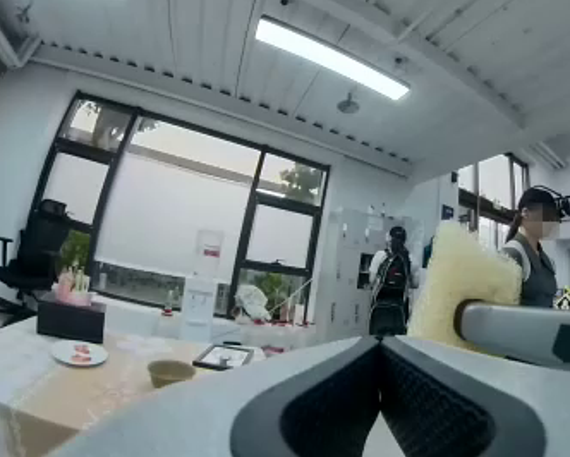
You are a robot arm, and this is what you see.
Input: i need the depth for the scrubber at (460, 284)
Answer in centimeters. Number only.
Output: 12
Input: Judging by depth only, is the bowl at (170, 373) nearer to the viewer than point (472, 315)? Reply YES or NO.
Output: NO.
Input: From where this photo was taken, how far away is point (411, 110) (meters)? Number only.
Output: 2.51
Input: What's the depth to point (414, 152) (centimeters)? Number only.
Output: 338
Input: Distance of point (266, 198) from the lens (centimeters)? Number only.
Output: 360
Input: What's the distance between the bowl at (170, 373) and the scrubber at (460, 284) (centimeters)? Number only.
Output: 76
